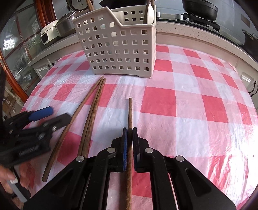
From the point at (156, 129) to the single brown wooden chopstick at pixel (129, 113) it is 4.4cm.
The distance from the camera to the point at (131, 153) is 11.5cm.
The estimated distance from the perforated cream plastic utensil caddy at pixel (119, 46) to the point at (194, 159) is 20.8cm.
In this image, the depth of the single brown wooden chopstick at pixel (129, 113) is roughly 14.7cm.
In camera coordinates, the point at (191, 84) has a depth of 17.3cm.
The distance from the camera to the perforated cream plastic utensil caddy at pixel (119, 46) is 15.0cm.
From the lens, the red-and-white checked tablecloth at pixel (193, 105) is about 14.4cm away.
The depth of the point at (105, 47) is 15.8cm.
